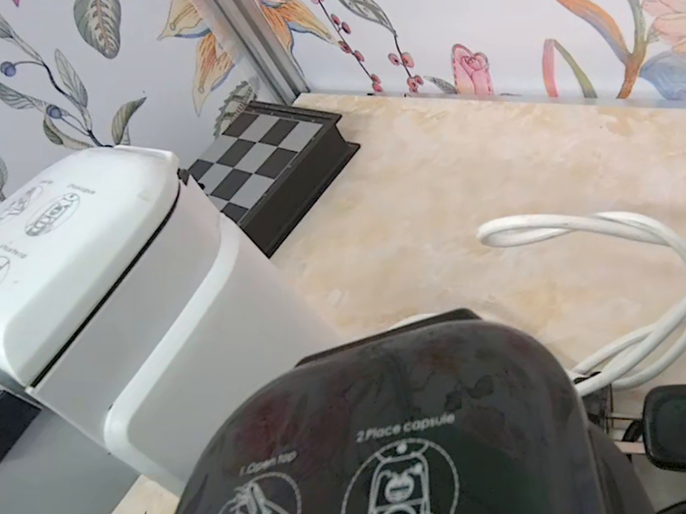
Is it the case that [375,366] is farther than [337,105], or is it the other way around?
[337,105]

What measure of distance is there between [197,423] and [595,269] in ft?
0.909

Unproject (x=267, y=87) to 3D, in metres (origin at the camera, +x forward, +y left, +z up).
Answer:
(0.846, 0.081, 0.189)

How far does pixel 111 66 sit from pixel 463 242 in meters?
0.428

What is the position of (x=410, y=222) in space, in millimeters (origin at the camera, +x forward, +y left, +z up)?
(550, -61, 26)

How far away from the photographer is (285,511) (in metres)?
0.119

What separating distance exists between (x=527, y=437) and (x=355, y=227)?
48.2 centimetres

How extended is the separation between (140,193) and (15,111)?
48.2cm

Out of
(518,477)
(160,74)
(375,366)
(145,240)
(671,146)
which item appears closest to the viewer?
(518,477)

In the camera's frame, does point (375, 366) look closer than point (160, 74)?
Yes

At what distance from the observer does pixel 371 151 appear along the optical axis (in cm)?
64.9

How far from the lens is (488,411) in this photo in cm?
11.3

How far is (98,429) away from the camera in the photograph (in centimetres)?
26.0

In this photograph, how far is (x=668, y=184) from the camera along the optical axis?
1.410ft

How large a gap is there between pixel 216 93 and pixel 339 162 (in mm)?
228

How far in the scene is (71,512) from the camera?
268mm

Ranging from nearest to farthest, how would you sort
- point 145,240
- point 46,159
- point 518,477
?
point 518,477 → point 145,240 → point 46,159

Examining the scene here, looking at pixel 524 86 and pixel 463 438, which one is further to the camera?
pixel 524 86

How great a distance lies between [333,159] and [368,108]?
8.7 cm

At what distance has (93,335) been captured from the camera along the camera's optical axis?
0.829 ft

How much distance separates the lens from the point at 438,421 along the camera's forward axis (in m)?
0.115

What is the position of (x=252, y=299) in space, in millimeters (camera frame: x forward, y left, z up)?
(293, 36, -18)

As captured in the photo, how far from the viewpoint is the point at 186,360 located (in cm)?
26.9
